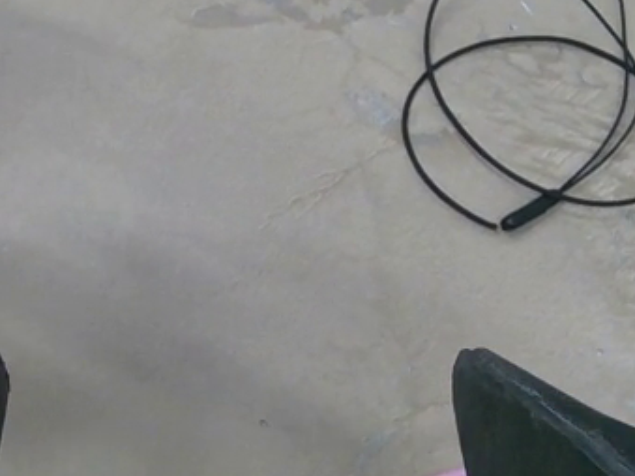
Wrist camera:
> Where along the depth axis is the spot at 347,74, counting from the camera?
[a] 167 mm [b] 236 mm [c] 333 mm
[c]
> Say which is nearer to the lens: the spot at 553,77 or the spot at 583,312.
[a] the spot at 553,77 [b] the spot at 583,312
[b]
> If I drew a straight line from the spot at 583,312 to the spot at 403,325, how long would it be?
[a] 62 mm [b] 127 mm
[a]
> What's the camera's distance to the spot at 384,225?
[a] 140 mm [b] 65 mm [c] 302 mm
[c]
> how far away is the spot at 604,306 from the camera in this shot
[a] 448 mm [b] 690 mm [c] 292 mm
[c]
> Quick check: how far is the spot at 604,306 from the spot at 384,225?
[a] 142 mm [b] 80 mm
[b]
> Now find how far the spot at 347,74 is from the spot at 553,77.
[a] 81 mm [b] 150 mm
[a]
